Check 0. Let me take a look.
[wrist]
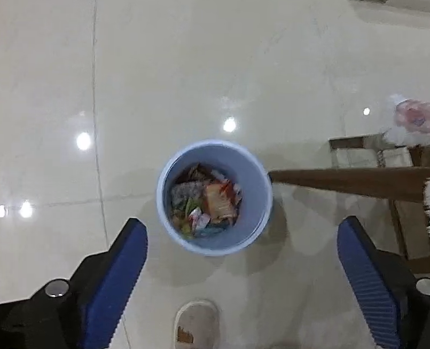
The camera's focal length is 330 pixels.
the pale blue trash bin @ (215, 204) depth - 0.837 metres
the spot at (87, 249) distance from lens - 0.838 metres
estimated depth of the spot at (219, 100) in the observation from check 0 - 0.946 metres
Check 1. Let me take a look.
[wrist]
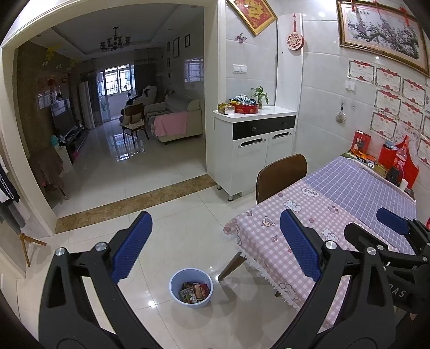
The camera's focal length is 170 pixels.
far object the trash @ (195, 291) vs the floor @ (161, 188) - The floor
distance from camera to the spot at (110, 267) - 0.061 metres
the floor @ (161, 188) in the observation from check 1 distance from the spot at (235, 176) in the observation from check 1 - 0.880 metres
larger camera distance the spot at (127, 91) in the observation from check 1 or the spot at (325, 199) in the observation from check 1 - The spot at (127, 91) in the observation from check 1
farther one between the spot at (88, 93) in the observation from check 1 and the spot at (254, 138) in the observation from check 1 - The spot at (88, 93) in the observation from check 1
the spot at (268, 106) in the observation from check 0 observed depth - 0.967 metres
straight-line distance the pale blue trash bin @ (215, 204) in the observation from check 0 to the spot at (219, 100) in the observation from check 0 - 0.313 metres
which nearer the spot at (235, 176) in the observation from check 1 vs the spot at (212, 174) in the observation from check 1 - The spot at (235, 176) in the observation from check 1
